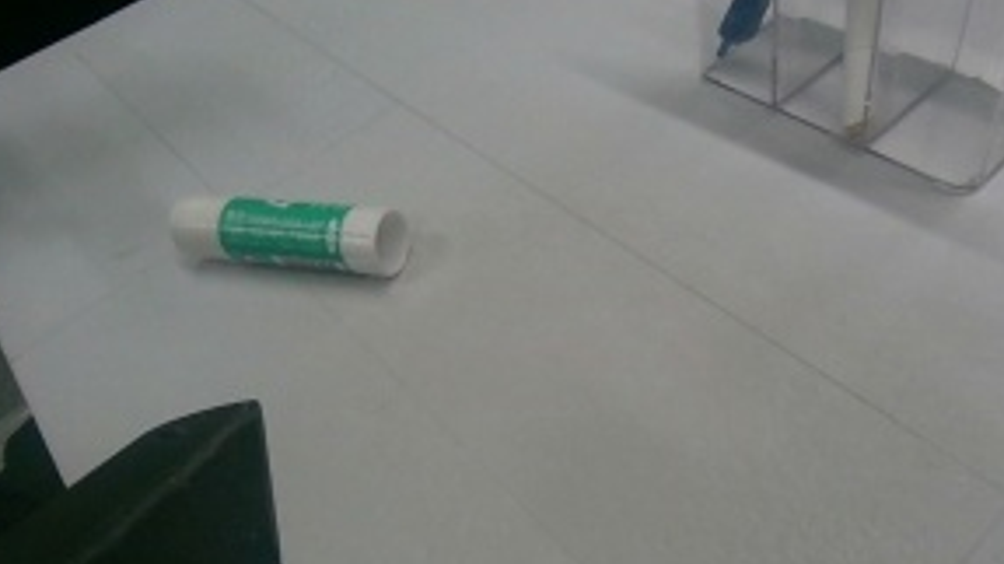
To approach the white stick at (855,117) from the side away from the green glue stick at (299,232), do I come in from the right or left, in the camera view?
1. left 2. right
2.
Sweeping your eyes left to right across the picture, which one do you see second, the white stick at (855,117) or the green glue stick at (299,232)?
1. the white stick 2. the green glue stick
1.
